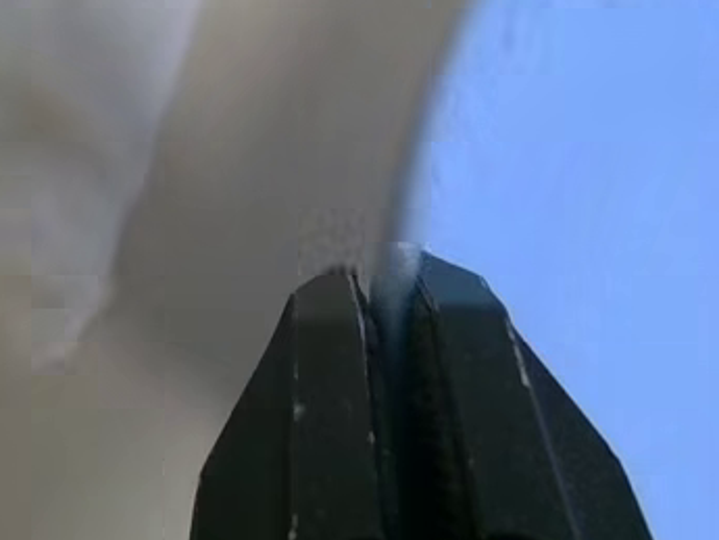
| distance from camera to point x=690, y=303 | 15.2 cm |
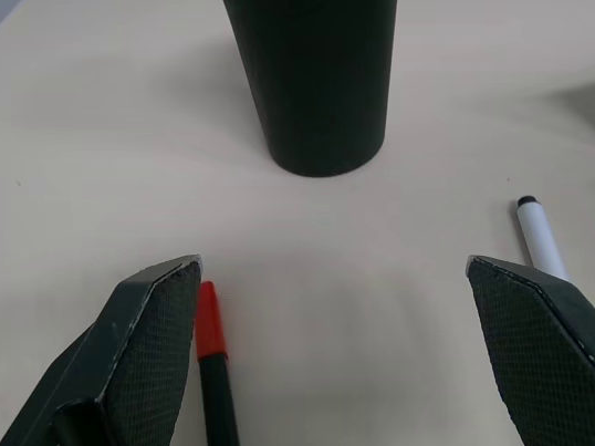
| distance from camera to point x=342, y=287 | 16.4 cm |
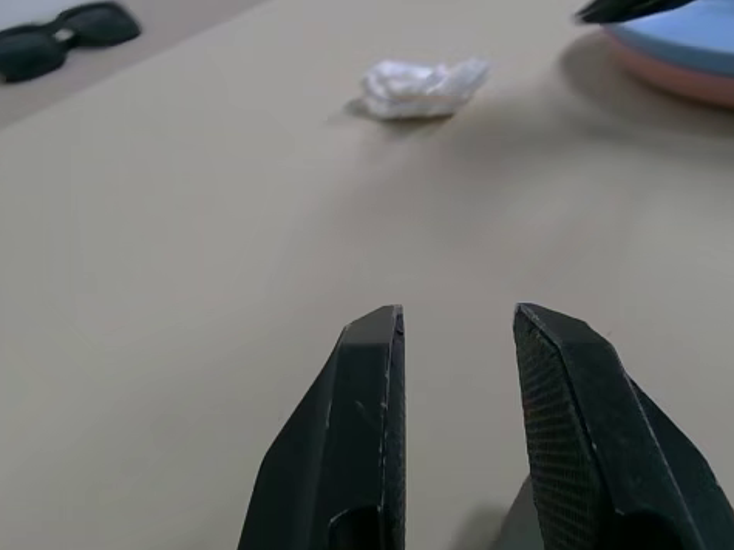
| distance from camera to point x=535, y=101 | 34.9 cm |
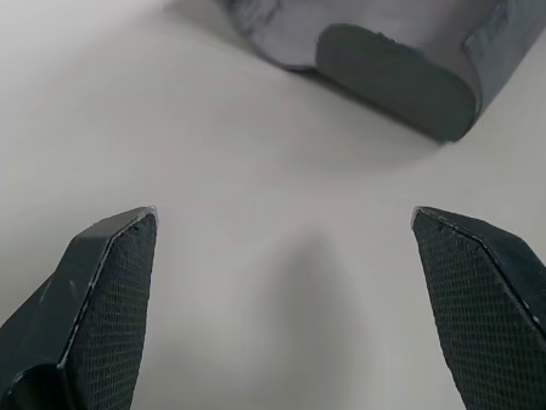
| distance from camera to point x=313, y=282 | 13.5 cm |
